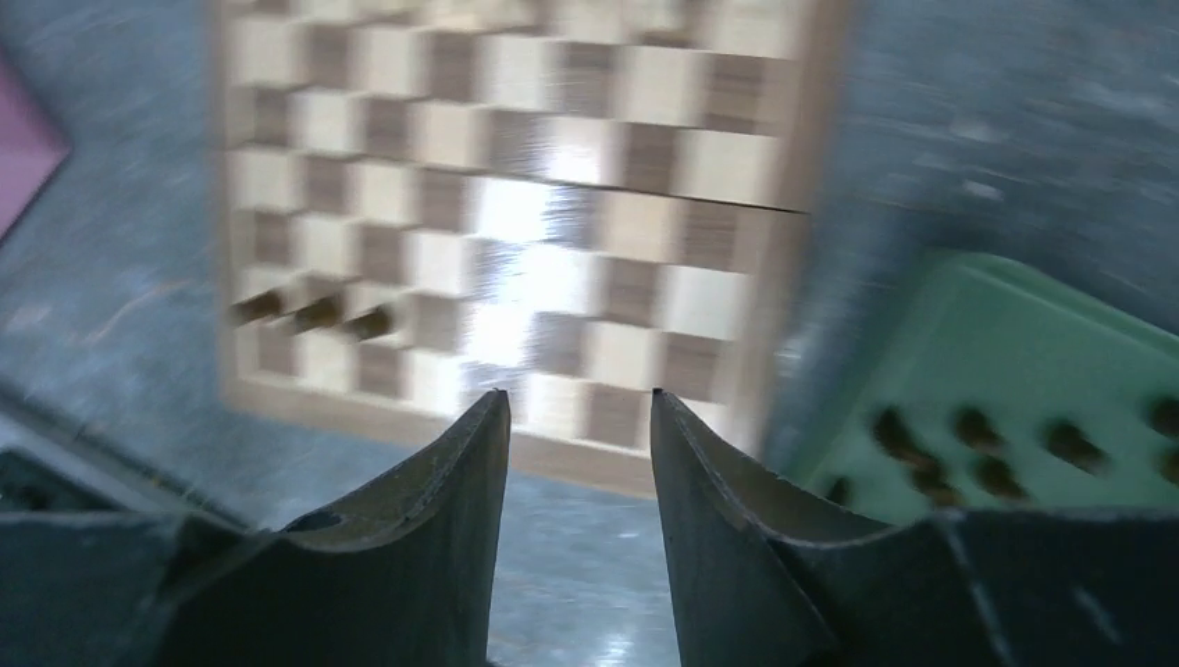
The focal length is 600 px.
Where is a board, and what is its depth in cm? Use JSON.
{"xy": [517, 170], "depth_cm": 26.4}
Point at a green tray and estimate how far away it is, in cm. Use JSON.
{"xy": [996, 343], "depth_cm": 26.1}
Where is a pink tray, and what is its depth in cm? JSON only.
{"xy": [35, 149], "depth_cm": 34.4}
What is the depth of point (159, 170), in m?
0.334
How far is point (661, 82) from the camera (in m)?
0.243
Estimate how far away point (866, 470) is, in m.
0.286
